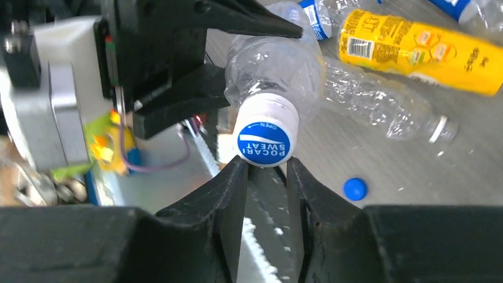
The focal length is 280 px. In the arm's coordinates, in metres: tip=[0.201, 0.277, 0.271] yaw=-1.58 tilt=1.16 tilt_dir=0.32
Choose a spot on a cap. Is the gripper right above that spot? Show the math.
Cap: at (267, 120)
Going straight down, the gripper lands at: (389, 170)
Gap right in the image ≈ 0.019 m, after correcting for the viewing angle (in raw pixels, the point is left of the landing spot)
Gap up in the image ≈ 0.016 m
Image right, in the arm's axes = (cos(yaw), sin(yaw)) = (cos(-1.58), sin(-1.58)) = (-0.009, -1.000)
Image up, in the arm's axes = (-sin(yaw), cos(yaw)) = (1.000, -0.009)
Move = gap right × image right + gap up × image up = 0.019 × (-0.009, -1.000) + 0.016 × (1.000, -0.009) = (0.016, -0.019) m
Goal = tip + move = (0.201, 0.277) + (0.016, -0.019) = (0.217, 0.258) m
Distance to move = √(0.016² + (-0.019)²) = 0.025 m
Lined up (within 0.02 m)? 0.025 ≥ 0.02, so no
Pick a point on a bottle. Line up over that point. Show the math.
Bottle: at (327, 6)
Going straight down, the gripper lands at: (389, 170)
Gap right in the image ≈ -0.049 m
Gap up in the image ≈ 0.217 m
Image right, in the arm's axes = (cos(yaw), sin(yaw)) = (cos(-1.58), sin(-1.58)) = (-0.009, -1.000)
Image up, in the arm's axes = (-sin(yaw), cos(yaw)) = (1.000, -0.009)
Move = gap right × image right + gap up × image up = -0.049 × (-0.009, -1.000) + 0.217 × (1.000, -0.009) = (0.217, 0.047) m
Goal = tip + move = (0.201, 0.277) + (0.217, 0.047) = (0.418, 0.324) m
Distance to move = √(0.217² + 0.047²) = 0.222 m
Already lined up (within 0.02 m)? 0.222 ≥ 0.02, so no
